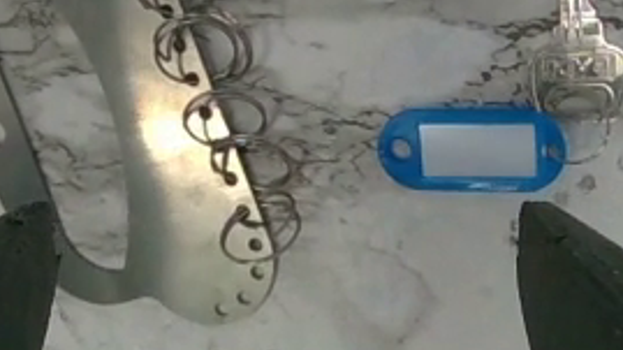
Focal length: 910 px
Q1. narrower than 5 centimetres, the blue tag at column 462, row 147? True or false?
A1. True.

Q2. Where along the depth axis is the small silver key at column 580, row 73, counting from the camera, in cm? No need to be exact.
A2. Roughly 23 centimetres.

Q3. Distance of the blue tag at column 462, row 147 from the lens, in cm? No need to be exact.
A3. Roughly 24 centimetres.

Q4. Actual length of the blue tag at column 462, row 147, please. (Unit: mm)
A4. Roughly 49 millimetres.

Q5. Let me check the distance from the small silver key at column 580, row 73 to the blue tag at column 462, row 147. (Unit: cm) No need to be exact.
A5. Roughly 4 centimetres.

